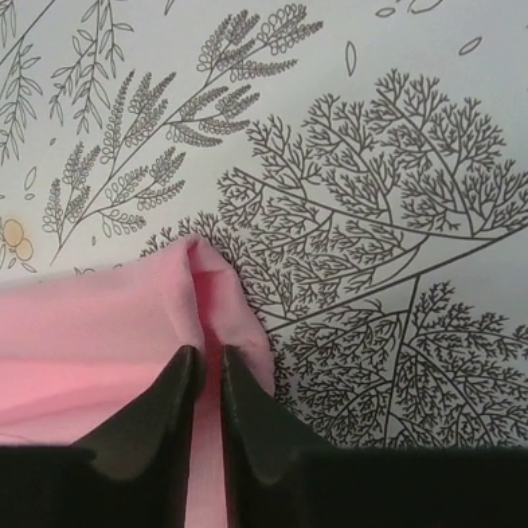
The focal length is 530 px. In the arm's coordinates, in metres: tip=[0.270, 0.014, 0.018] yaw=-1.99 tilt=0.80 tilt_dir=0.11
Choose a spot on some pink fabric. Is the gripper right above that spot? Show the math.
Pink fabric: pixel (30, 364)
Where the gripper would land: (209, 357)
Gap right in the picture ≈ -0.075 m
Gap up in the picture ≈ -0.016 m
Picture right, in the arm's axes = (cos(yaw), sin(yaw)) = (cos(-1.99), sin(-1.99)) = (-0.407, -0.913)
Picture up, in the arm's axes = (-sin(yaw), cos(yaw)) = (0.913, -0.407)
Move = gap right × picture right + gap up × picture up = -0.075 × (-0.407, -0.913) + (-0.016) × (0.913, -0.407) = (0.016, 0.075) m
New position = tip + move = (0.270, 0.014) + (0.016, 0.075) = (0.286, 0.089) m
Distance to move = √(0.016² + 0.075²) = 0.077 m
Lined up (within 0.02 m)? 0.077 ≥ 0.02, so no
